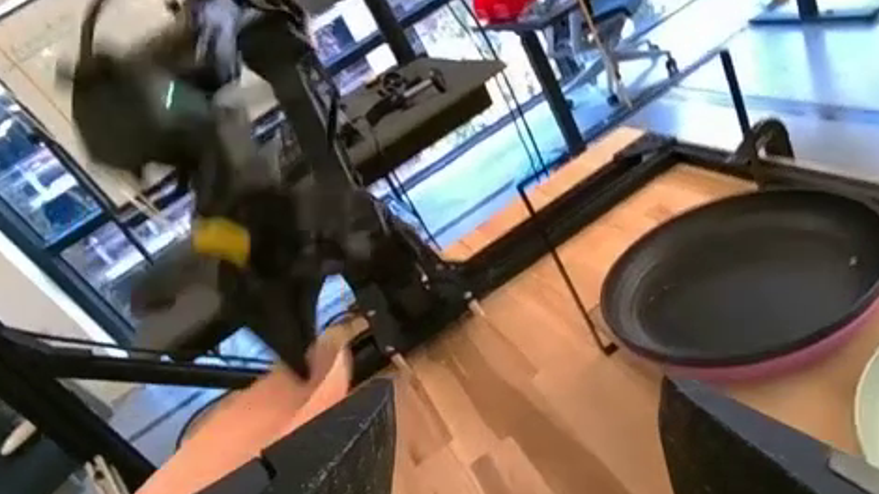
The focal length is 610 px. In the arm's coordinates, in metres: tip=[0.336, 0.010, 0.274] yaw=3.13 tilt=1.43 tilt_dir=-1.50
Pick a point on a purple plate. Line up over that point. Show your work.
Purple plate: pixel (792, 350)
Going straight down, the gripper lands: below the picture
Offset right in the picture ≈ 0.090 m
Offset up in the picture ≈ 0.207 m
Picture right, in the arm's axes = (cos(yaw), sin(yaw)) = (cos(3.13), sin(3.13)) = (-1.000, 0.012)
Picture up, in the arm's axes = (-sin(yaw), cos(yaw)) = (-0.012, -1.000)
Move = offset right × picture right + offset up × picture up = 0.090 × (-1.000, 0.012) + 0.207 × (-0.012, -1.000) = (-0.092, -0.206) m
Goal = tip + move = (0.336, 0.010) + (-0.092, -0.206) = (0.244, -0.196) m
Length of the move = √((-0.092)² + (-0.206)²) = 0.226 m
Lined up before moving (within 0.02 m)? 0.226 ≥ 0.02, so no
